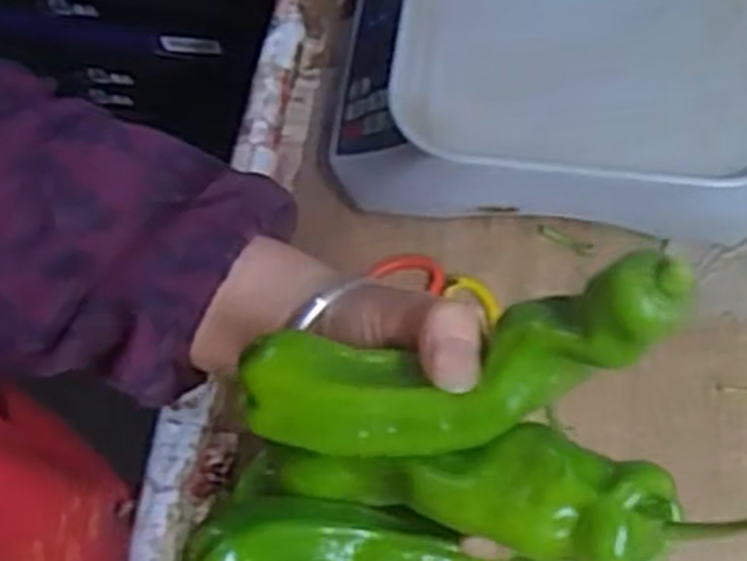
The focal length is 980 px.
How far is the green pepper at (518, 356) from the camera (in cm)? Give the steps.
Edges: (241, 416), (687, 313)
Real size ~ 13.8 cm
Size in pixels = sqrt((687 - 241)**2 + (416 - 313)**2) = 458 px
Distance = focal length * real size / size in pixels = 980 * 13.8 / 458 = 29.5 cm
